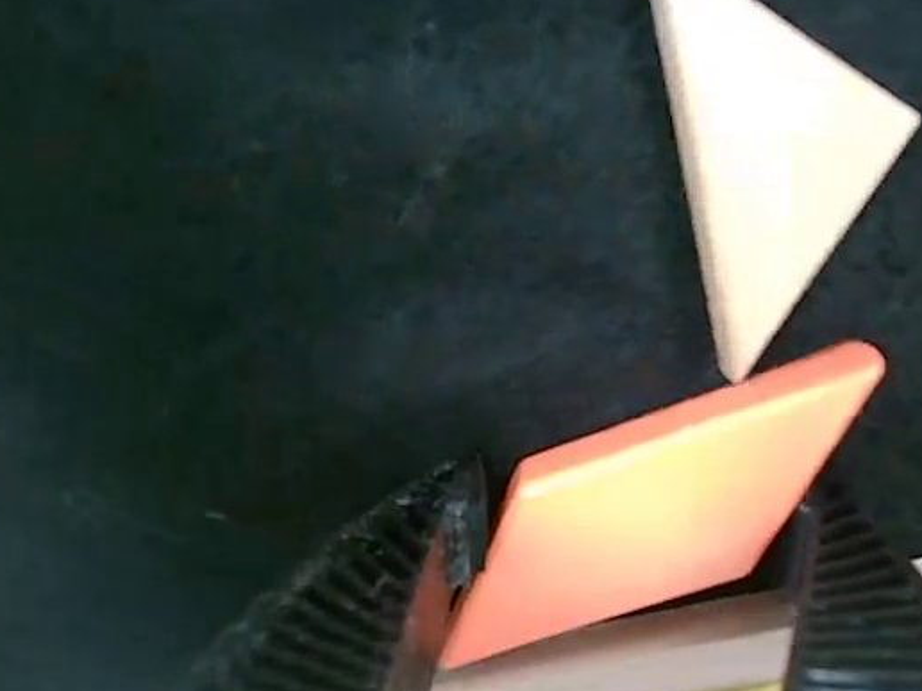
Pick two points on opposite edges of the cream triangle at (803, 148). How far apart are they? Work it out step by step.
Actual size ≈ 2.7 cm
Edge pixels: (683, 171), (917, 127)
Apparent size = sqrt((917 - 683)^2 + (171 - 127)^2) = 238 px
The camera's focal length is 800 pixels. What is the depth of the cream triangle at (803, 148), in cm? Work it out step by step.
Distance = focal length * actual size / apparent size = 800 * 2.7 / 238 = 9.1 cm
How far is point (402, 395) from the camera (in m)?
0.109
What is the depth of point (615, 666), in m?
0.132
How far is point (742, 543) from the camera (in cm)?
11.9
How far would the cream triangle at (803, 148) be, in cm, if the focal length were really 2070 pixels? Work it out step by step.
Distance = focal length * actual size / apparent size = 2070 * 2.7 / 238 = 23.5 cm
